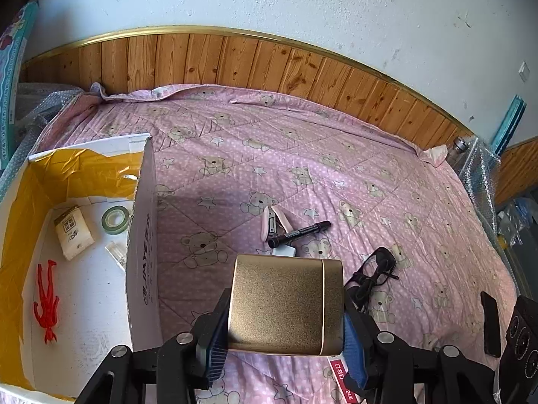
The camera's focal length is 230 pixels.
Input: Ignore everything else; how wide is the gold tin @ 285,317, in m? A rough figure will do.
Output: 0.05 metres.
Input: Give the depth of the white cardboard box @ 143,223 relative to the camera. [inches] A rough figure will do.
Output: 8 inches.
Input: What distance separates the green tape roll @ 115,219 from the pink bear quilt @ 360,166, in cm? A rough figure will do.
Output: 56 centimetres.
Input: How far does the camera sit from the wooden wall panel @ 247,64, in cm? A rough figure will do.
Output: 50 centimetres.
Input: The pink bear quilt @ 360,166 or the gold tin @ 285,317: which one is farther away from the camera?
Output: The pink bear quilt.
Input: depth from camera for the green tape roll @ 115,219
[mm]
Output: 282 millimetres.
